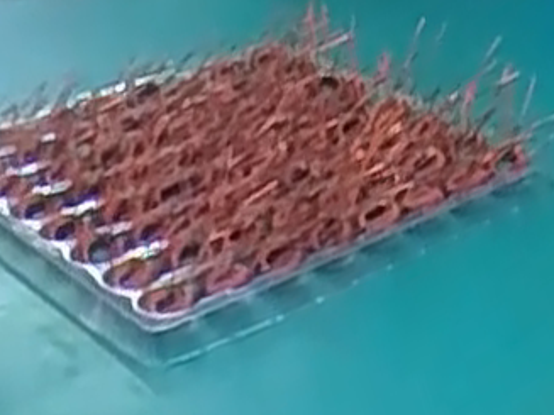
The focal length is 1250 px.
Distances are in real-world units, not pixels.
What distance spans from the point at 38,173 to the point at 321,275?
0.199m

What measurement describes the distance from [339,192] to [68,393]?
20.4cm

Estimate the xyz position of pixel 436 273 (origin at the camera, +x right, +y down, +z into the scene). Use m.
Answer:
(0.087, 0.036, 0.677)

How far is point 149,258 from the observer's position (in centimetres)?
65.7

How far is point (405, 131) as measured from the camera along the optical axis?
77.1cm

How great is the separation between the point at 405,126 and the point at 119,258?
0.706 ft

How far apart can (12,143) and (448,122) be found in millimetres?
271

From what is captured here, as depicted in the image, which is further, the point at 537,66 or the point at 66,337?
the point at 537,66

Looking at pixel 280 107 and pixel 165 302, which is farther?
pixel 280 107

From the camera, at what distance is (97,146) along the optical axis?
777mm

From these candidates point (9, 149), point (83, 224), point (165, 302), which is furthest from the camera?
point (9, 149)

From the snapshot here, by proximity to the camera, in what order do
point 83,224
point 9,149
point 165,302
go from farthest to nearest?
point 9,149, point 83,224, point 165,302

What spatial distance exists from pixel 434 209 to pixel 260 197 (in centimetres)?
10.0

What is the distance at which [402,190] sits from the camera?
0.710m

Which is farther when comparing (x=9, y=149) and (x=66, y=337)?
(x=9, y=149)

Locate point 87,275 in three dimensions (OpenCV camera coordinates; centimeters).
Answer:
(-9.7, 3.5, 65.0)

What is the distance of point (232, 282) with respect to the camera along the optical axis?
0.638 metres

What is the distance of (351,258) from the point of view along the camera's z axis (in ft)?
2.182

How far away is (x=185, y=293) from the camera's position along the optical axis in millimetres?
624

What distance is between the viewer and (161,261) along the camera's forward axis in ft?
2.144

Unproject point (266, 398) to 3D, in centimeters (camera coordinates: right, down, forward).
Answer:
(-0.5, 8.7, 56.9)

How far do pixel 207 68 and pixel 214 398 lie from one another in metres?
0.364

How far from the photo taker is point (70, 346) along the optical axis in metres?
0.613
